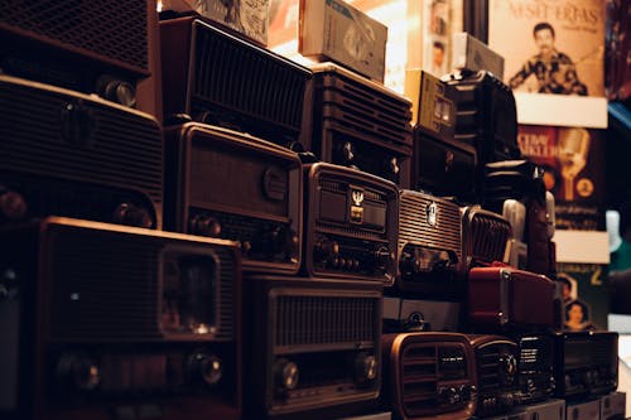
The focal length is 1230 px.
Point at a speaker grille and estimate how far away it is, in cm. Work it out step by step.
Pixel: (326, 320)
Edges: (277, 322), (379, 319)
Apparent span = sqrt((379 - 277)^2 + (322 - 319)^2) = 102 px
Physical span ≈ 18.7 cm
Distance = focal length * physical span / apparent span = 1230 * 18.7 / 102 = 225.5 cm
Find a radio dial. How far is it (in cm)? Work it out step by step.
Pixel: (78, 372)
Edges: (57, 363), (100, 381)
Apparent span = sqrt((100 - 57)^2 + (381 - 363)^2) = 47 px
Physical span ≈ 6.7 cm
Distance = focal length * physical span / apparent span = 1230 * 6.7 / 47 = 175.3 cm
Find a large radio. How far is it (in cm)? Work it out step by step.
Pixel: (234, 83)
Edges: (162, 46), (309, 122)
Apparent span = sqrt((309 - 162)^2 + (122 - 46)^2) = 165 px
Physical span ≈ 31.3 cm
Distance = focal length * physical span / apparent span = 1230 * 31.3 / 165 = 233.3 cm
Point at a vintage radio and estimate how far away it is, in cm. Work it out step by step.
Pixel: (236, 193)
Edges: (167, 133), (299, 249)
Apparent span = sqrt((299 - 167)^2 + (249 - 133)^2) = 176 px
Physical span ≈ 31.6 cm
Distance = focal length * physical span / apparent span = 1230 * 31.6 / 176 = 220.8 cm
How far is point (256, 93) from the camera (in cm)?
236.1
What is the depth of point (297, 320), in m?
2.164
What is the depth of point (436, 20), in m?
4.197
